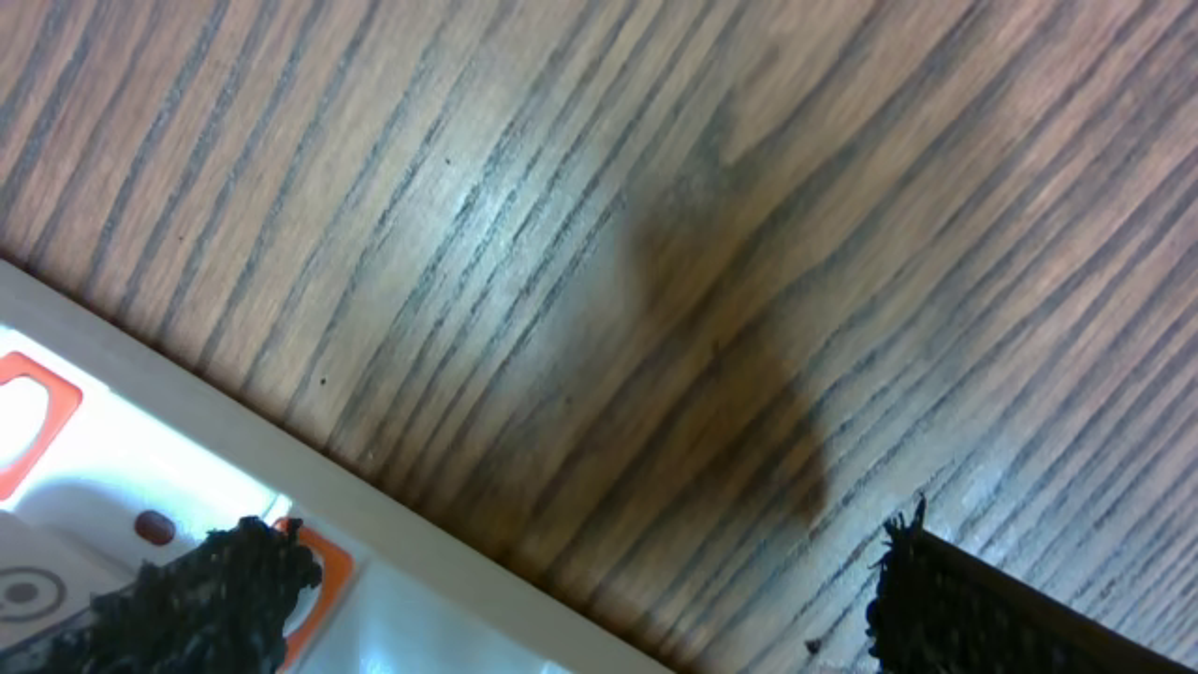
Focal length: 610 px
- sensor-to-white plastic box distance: 0.102 metres
